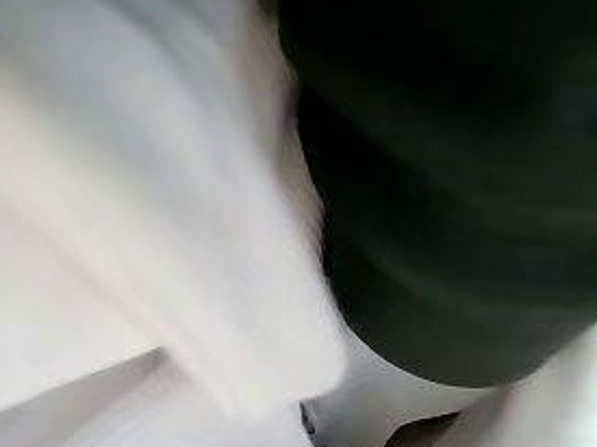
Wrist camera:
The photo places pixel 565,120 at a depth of six centimetres.
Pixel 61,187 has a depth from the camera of seven centimetres.
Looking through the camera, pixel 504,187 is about seven centimetres away.
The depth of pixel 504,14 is six centimetres.
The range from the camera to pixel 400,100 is seven centimetres.
